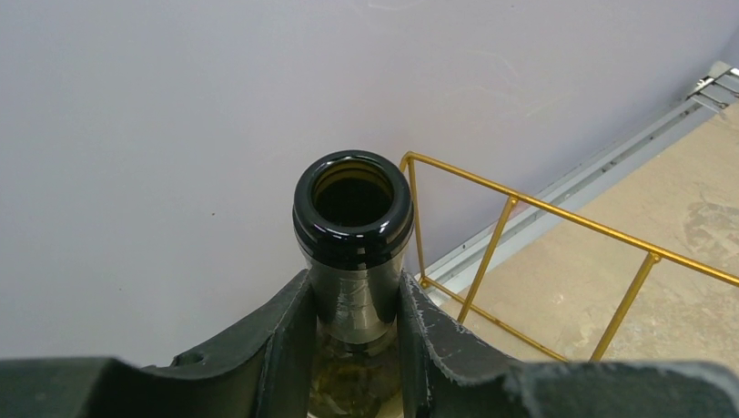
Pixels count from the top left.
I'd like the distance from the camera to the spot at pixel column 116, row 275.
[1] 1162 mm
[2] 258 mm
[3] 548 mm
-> [2]
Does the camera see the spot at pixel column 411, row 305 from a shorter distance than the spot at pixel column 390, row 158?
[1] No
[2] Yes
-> [2]
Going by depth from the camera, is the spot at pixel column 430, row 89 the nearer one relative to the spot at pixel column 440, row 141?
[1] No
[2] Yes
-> [2]
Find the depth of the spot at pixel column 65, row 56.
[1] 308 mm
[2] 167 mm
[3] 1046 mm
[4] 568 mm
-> [2]
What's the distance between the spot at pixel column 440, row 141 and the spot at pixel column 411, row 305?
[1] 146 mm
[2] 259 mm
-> [2]
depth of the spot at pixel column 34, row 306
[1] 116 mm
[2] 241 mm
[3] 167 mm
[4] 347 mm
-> [2]
